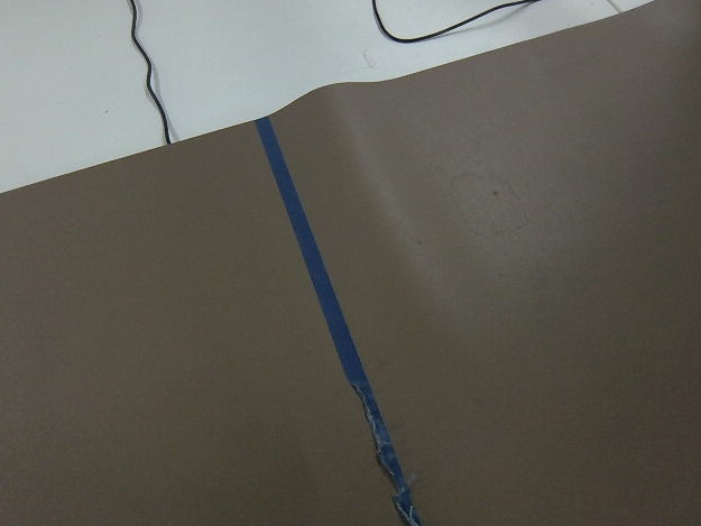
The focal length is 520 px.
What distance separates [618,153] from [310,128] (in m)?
0.203

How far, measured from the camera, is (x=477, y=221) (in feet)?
1.043

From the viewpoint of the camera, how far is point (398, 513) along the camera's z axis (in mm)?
244

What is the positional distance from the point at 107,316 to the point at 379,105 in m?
0.223

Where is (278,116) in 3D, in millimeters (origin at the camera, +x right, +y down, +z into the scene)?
(-50, -103, 365)

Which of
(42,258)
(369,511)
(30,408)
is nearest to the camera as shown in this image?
(369,511)

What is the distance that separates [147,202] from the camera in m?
0.336

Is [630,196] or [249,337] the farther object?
[630,196]

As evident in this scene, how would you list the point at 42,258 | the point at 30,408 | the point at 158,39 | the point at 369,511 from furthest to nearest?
the point at 158,39 > the point at 42,258 > the point at 30,408 > the point at 369,511

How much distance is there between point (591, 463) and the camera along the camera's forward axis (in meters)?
0.250

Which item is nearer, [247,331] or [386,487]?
[386,487]

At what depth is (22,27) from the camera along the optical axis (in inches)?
23.09

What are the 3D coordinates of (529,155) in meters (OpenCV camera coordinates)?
(0.117, -0.070, 0.340)

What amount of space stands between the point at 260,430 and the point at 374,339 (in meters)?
0.075

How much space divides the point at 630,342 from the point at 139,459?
10.31 inches

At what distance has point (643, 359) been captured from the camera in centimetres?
27.2

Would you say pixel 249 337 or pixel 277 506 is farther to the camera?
pixel 249 337

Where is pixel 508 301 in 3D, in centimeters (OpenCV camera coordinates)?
(8.8, 2.1, 29.2)

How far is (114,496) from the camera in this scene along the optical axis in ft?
0.832

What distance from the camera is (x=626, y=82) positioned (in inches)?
14.42

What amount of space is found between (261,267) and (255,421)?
0.089 metres

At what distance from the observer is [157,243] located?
321 millimetres

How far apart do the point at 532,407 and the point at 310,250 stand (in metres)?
0.150
